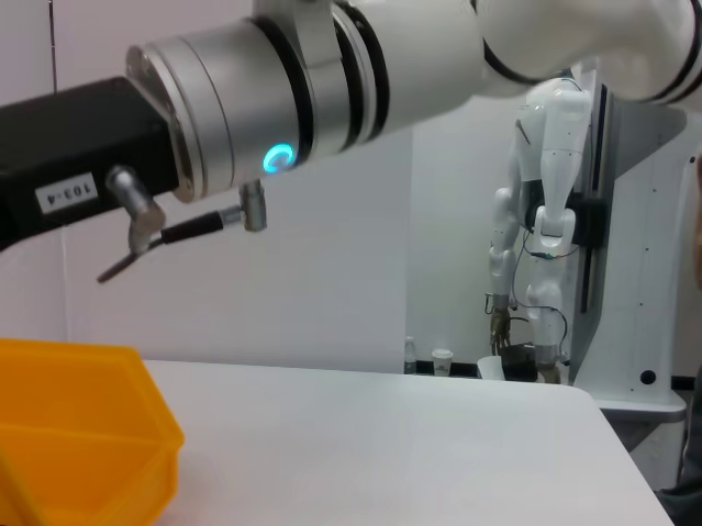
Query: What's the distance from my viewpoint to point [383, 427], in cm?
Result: approximately 61.6 cm
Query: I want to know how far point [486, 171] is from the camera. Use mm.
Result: approximately 2624 mm
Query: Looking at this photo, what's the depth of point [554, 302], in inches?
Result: approximately 71.0 in
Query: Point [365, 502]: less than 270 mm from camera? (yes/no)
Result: no
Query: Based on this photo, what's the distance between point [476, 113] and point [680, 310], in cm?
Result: approximately 111.4 cm
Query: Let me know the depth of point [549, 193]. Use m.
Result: approximately 1.825 m
